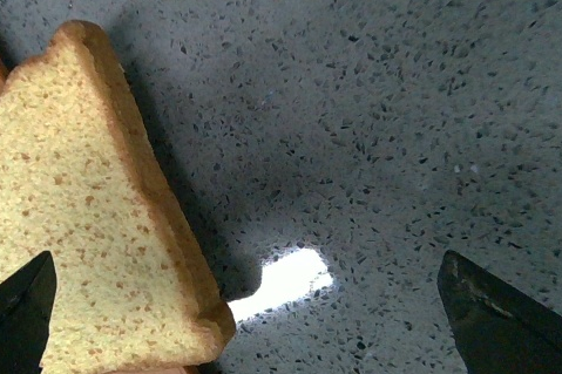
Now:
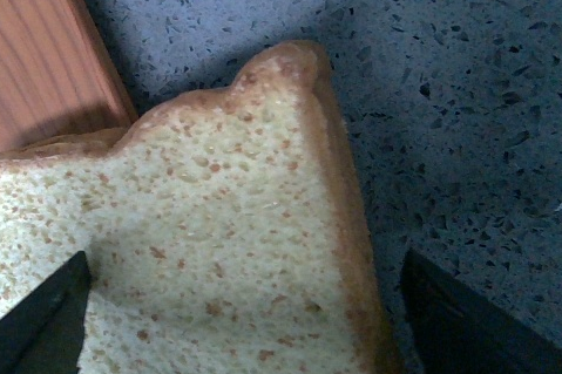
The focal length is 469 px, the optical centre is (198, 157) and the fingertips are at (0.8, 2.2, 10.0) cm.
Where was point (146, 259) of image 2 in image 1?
[20, 162]
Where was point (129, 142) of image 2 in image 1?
[1, 93]
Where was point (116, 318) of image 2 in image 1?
[10, 208]
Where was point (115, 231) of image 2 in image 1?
[1, 151]
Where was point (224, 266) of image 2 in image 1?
[59, 152]
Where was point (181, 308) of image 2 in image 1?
[42, 188]
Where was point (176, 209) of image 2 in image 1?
[30, 125]
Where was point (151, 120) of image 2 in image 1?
[10, 77]
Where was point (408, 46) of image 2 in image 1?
[170, 26]
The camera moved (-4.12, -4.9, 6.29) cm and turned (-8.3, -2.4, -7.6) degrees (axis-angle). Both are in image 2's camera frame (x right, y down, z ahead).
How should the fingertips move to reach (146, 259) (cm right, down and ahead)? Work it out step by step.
In image 1: (20, 162)
Lens distortion: small
Without the rotation = (20, 162) rotated by (8.3, 2.4, 7.6) degrees = (45, 72)
Shift in y = 72 - 259 = -187 px
Pixels from centre = 72 - 157 = -85 px
Depth = (focal length * move down - pixels from centre * move ahead) / shift = (469 * (-4.9) - (-85) * 6.29) / (-187) = (-2298.1 - (-534.65)) / (-187) = -1763.45 / (-187) = 9.4 cm
Right of the camera = (x - centre x) * depth / focal length = (146 - 198) * 9.4 / 469 = -1.0 cm
Down from the camera = (y - centre y) * depth / focal length = (259 - 157) * 9.4 / 469 = 2.0 cm
From the fingertips = (right, down, depth) - fingertips = (-1.0, 2.0, 9.4) - (0.8, 2.2, 10.0) = (-1.8, -0.2, -0.6) cm
Between the fingers? yes
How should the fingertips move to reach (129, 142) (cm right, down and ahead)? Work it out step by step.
In image 1: (1, 93)
Lens distortion: small
Without the rotation = (1, 93) rotated by (8.3, 2.4, 7.6) degrees = (32, -1)
Shift in y = -1 - 142 = -143 px
Pixels from centre = -1 - 157 = -158 px
Depth = (focal length * move down - pixels from centre * move ahead) / shift = (469 * (-4.9) - (-158) * 6.29) / (-143) = (-2298.1 - (-993.82)) / (-143) = -1304.28 / (-143) = 9.1 cm
Right of the camera = (x - centre x) * depth / focal length = (129 - 198) * 9.1 / 469 = -1.3 cm
Down from the camera = (y - centre y) * depth / focal length = (142 - 157) * 9.1 / 469 = -0.3 cm
From the fingertips = (right, down, depth) - fingertips = (-1.3, -0.3, 9.1) - (0.8, 2.2, 10.0) = (-2.1, -2.5, -0.9) cm
Between the fingers? no
